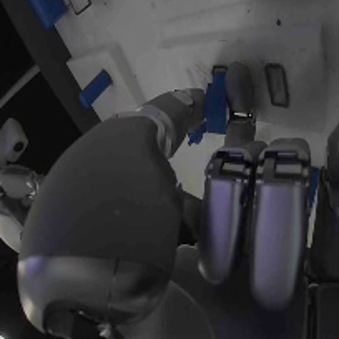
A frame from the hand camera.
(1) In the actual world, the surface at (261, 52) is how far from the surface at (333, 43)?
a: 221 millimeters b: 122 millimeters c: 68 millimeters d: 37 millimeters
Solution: d
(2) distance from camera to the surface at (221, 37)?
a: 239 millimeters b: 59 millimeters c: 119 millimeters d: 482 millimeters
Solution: c
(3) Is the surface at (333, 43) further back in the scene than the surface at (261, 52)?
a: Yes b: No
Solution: b
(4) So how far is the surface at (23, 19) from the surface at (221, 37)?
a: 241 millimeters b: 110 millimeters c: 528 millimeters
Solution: c
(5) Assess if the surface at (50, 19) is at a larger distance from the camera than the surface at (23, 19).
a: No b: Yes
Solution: a
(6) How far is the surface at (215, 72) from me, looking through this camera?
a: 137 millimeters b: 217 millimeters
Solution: a
